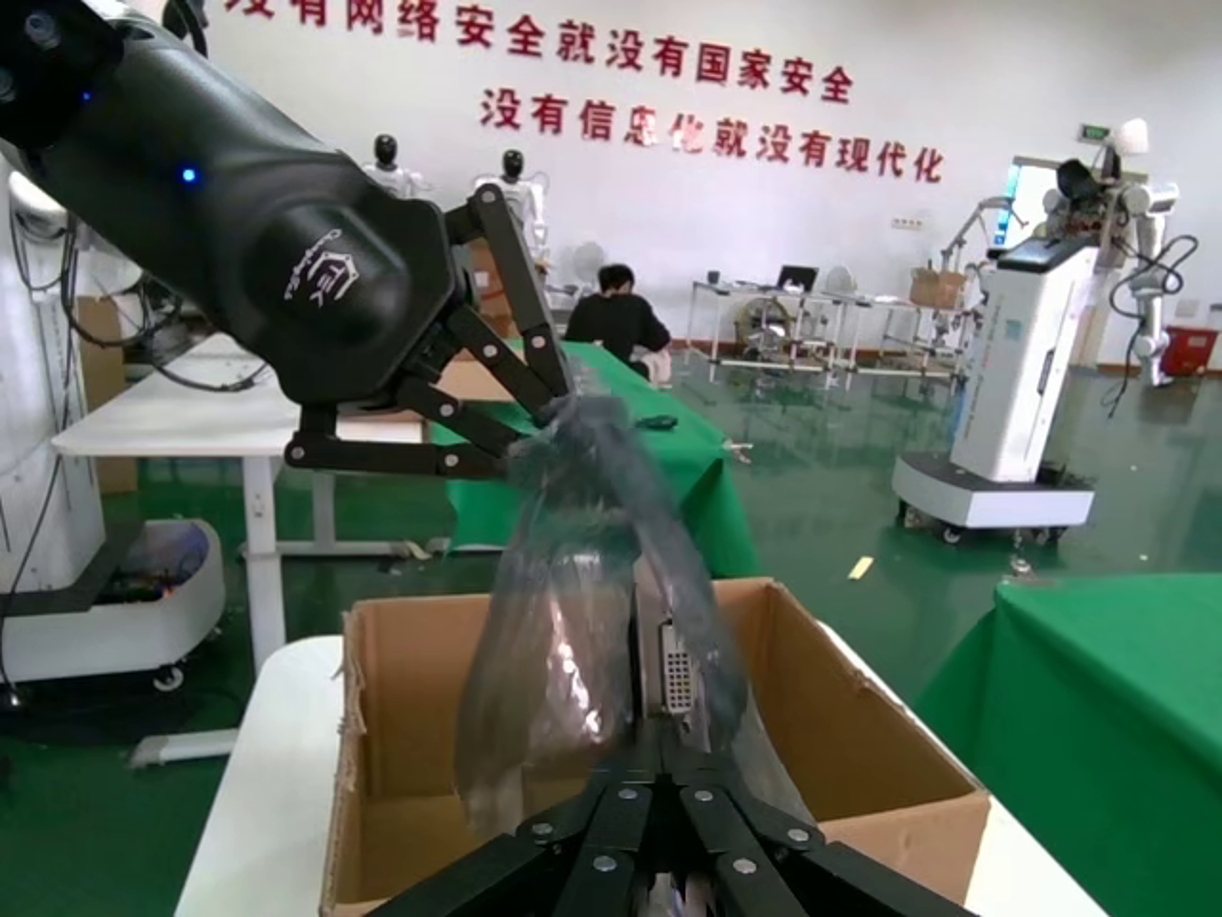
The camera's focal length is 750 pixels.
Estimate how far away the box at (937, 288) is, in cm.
534.0
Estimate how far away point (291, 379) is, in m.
0.246
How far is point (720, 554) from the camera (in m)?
1.452
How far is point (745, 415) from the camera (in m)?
4.611
